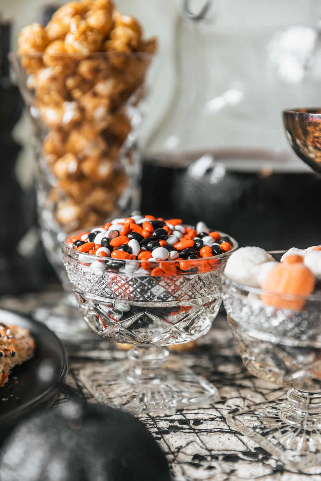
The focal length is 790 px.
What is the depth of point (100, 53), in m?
0.524
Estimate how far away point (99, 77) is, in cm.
53.1
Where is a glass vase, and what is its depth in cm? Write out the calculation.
Pixel: (81, 150)
Endpoints: (66, 337), (91, 54)
Size in the image = √((91 − 66)² + (337 − 54)²) = 284 px
True size ≈ 19.9 cm
Depth = focal length × true size / size in the image = 790 × 19.9 / 284 = 55.4 cm
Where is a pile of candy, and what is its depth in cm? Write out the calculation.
Pixel: (151, 246)
Endpoints: (66, 241), (233, 246)
Size in the image = √((233 − 66)² + (246 − 241)²) = 167 px
True size ≈ 9.3 cm
Depth = focal length × true size / size in the image = 790 × 9.3 / 167 = 44.0 cm
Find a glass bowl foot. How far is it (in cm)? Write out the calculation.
Pixel: (148, 386)
Endpoints: (81, 378), (217, 393)
Size in the image = √((217 − 81)² + (393 − 378)²) = 137 px
True size ≈ 8.3 cm
Depth = focal length × true size / size in the image = 790 × 8.3 / 137 = 47.9 cm
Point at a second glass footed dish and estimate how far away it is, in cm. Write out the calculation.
Pixel: (148, 325)
Endpoints: (135, 260), (166, 413)
Size in the image = √((166 − 135)² + (413 − 260)²) = 156 px
True size ≈ 8.6 cm
Depth = focal length × true size / size in the image = 790 × 8.6 / 156 = 43.6 cm
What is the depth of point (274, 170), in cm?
54.3
